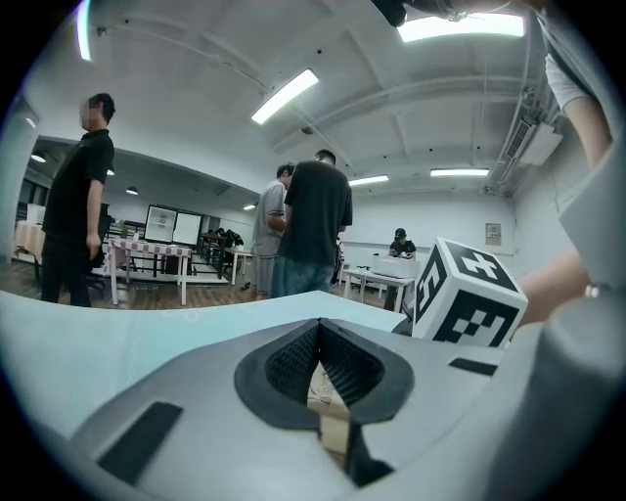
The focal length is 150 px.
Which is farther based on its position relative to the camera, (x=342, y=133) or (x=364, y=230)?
(x=364, y=230)

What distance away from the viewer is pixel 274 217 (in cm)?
104.6

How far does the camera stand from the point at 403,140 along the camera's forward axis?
222.7 centimetres

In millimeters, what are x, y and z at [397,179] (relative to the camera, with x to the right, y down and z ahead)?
(2223, -1857, 3485)

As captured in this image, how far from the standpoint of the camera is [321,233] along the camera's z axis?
84.6 cm

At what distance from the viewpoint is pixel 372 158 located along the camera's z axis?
3092 millimetres

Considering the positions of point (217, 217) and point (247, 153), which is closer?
point (247, 153)

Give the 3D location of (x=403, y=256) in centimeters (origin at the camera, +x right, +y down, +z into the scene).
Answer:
(135.3, 13.2, 207.1)

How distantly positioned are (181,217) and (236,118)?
98.35 inches

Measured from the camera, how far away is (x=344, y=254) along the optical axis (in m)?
4.823

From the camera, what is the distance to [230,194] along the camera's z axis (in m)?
5.038

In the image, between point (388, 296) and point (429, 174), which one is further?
point (429, 174)

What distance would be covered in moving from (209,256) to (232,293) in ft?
6.542

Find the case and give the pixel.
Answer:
[332,405]

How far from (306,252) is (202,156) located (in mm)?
2948

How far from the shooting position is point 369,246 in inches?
171.02

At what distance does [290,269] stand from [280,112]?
3086 mm

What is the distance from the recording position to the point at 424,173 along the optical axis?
114.77 inches
